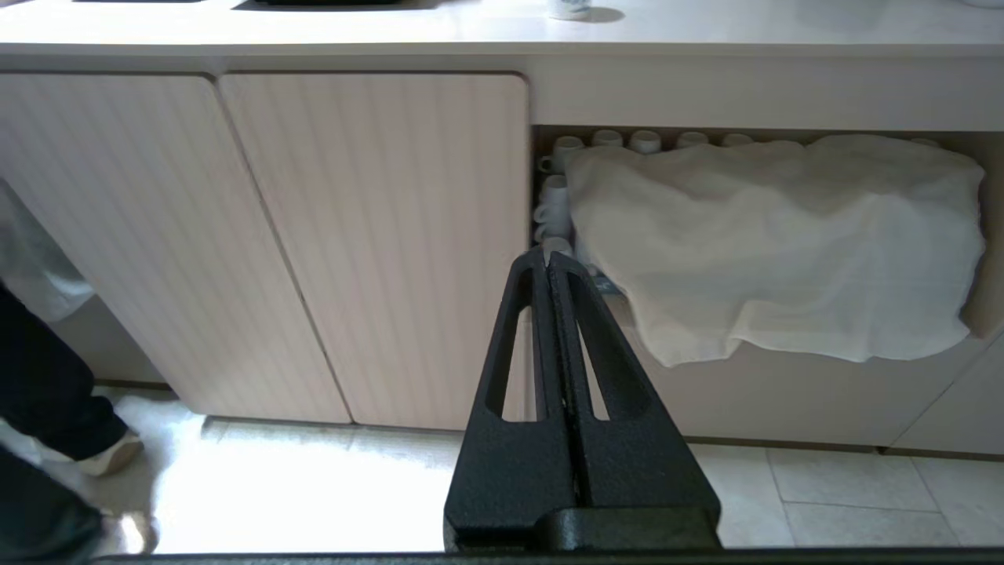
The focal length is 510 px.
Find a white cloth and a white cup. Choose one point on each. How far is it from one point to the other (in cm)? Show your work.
White cloth: at (782, 246), depth ≈ 86.9 cm
White cup: at (569, 143), depth ≈ 98.1 cm
Offset across the image ≈ 40.5 cm
Depth offset = 98.1 - 86.9 = 11.2 cm
Straight-line distance = sqrt(offset across the image^2 + depth offset^2) = sqrt(40.5^2 + 11.2^2) = 42.0 cm
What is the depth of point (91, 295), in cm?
112.9
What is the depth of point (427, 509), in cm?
109.2
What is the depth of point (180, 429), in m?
1.24
